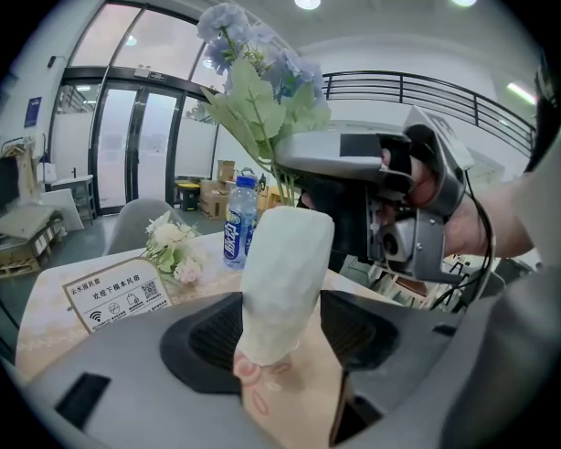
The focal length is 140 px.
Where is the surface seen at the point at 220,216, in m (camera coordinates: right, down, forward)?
(-1.192, -0.163, 2.616)

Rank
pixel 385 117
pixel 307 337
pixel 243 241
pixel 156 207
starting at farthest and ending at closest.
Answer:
pixel 385 117 > pixel 156 207 > pixel 243 241 > pixel 307 337

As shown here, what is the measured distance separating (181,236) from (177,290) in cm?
10.3

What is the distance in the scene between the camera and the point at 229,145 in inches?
114.97

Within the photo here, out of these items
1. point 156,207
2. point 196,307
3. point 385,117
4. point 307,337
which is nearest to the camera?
point 196,307

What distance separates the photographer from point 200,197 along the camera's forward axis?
2.746 m

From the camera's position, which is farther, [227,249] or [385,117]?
[385,117]

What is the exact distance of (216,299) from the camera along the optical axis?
0.083 m

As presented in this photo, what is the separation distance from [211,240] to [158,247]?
20.5 centimetres

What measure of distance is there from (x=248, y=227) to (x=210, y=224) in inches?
94.03

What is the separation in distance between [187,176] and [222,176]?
2.975ft

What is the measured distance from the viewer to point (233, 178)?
2.854 meters

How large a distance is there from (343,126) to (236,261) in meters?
3.485

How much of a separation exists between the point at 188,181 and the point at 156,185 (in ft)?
2.376

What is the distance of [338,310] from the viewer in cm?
8.2

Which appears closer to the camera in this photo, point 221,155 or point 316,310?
point 316,310

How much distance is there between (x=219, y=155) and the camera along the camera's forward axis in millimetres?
2879

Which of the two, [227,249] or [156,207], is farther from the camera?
[156,207]

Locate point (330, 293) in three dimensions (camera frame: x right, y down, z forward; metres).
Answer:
(0.034, 0.047, 0.085)

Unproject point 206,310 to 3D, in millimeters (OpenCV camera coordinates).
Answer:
(-51, 59, 79)

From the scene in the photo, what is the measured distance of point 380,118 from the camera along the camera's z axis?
172.9cm

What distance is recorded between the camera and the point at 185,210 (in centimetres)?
266.0

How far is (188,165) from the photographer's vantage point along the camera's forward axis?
8.729ft
